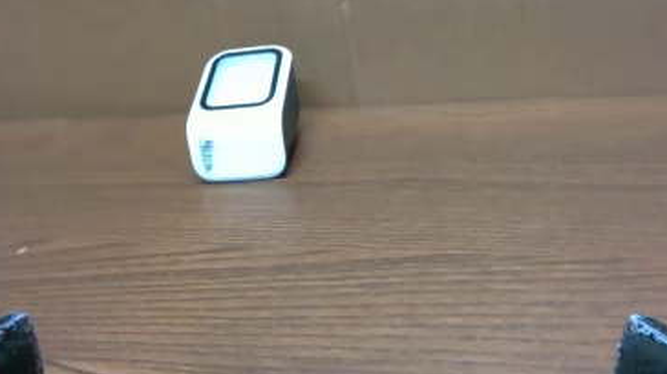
* **point 366,281 z-depth:** 40 cm.
* **Euclidean point 525,239–point 366,281:** 11 cm.
* **foreground pick, point 519,75 vs point 567,148:** Point 567,148.
